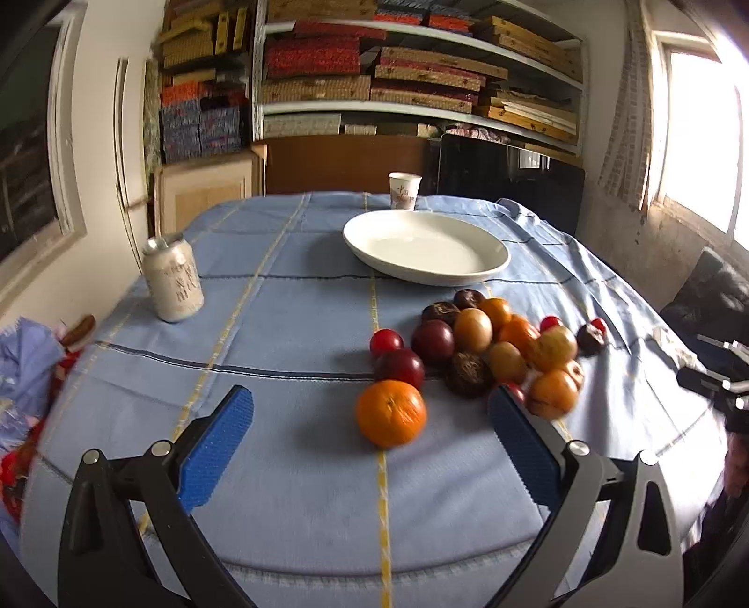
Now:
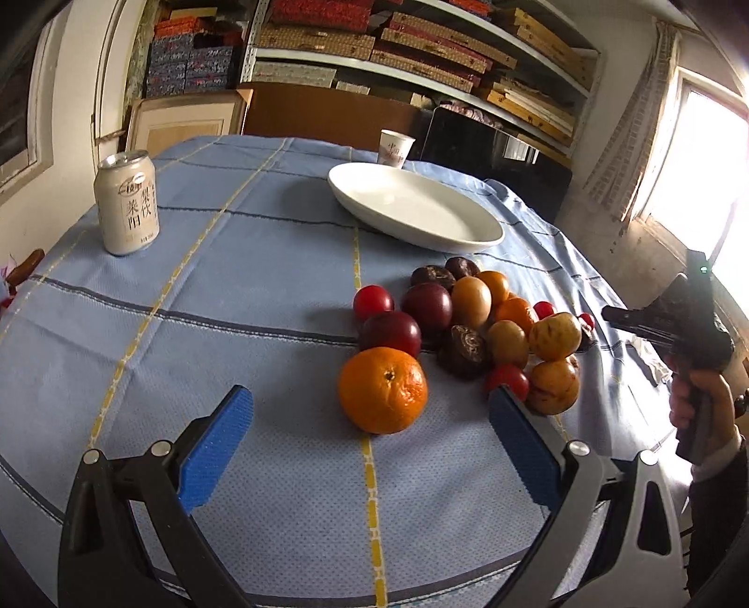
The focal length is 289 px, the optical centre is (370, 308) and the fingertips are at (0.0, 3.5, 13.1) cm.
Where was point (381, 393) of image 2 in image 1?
[384, 416]
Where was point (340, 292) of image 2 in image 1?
[360, 336]
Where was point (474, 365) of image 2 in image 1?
[474, 385]
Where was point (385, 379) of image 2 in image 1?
[386, 405]
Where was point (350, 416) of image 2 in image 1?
[367, 435]
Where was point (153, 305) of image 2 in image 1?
[208, 361]
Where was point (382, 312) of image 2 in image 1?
[392, 350]
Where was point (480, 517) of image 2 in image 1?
[476, 511]
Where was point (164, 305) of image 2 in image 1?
[217, 361]
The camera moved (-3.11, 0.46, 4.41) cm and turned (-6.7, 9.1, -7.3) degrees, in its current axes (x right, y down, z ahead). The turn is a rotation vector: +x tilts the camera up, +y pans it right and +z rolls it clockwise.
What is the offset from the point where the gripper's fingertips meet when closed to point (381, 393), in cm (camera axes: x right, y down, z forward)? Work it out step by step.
Match in image 1: (384, 416)
Lens distortion: small
With the camera's turn undone = (384, 416) rotated by (6.7, -9.1, 7.3) degrees = (327, 378)
Disparity in x = 327 - 381 = -54 px
Pixels from centre = 327 - 370 = -43 px
Depth = (focal length * move right - pixels from centre * move ahead) / disparity = (289 * (-3.11) - (-43) * 4.41) / (-54) = (-898.79 - (-189.63)) / (-54) = -709.16 / (-54) = 13.1 cm
Right of the camera = (x - centre x) * depth / focal length = (381 - 370) * 13.1 / 289 = 0.5 cm
Down from the camera = (y - centre y) * depth / focal length = (393 - 308) * 13.1 / 289 = 3.9 cm
From the fingertips = (right, down, depth) - fingertips = (0.5, 3.9, 13.1) - (0.0, 3.5, 13.1) = (0.5, 0.4, 0.0) cm
Between the fingers? yes
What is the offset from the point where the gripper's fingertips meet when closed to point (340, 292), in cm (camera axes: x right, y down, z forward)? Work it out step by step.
Match in image 1: (360, 336)
Lens distortion: small
With the camera's turn undone = (360, 336) rotated by (6.7, -9.1, 7.3) degrees = (312, 298)
Disparity in x = 312 - 340 = -28 px
Pixels from centre = 312 - 370 = -58 px
Depth = (focal length * move right - pixels from centre * move ahead) / disparity = (289 * (-3.11) - (-58) * 4.41) / (-28) = (-898.79 - (-255.78)) / (-28) = -643.01 / (-28) = 23.0 cm
Right of the camera = (x - centre x) * depth / focal length = (340 - 370) * 23.0 / 289 = -2.4 cm
Down from the camera = (y - centre y) * depth / focal length = (292 - 308) * 23.0 / 289 = -1.3 cm
From the fingertips = (right, down, depth) - fingertips = (-2.4, -1.3, 23.0) - (0.0, 3.5, 13.1) = (-2.4, -4.8, 9.9) cm
Between the fingers? no
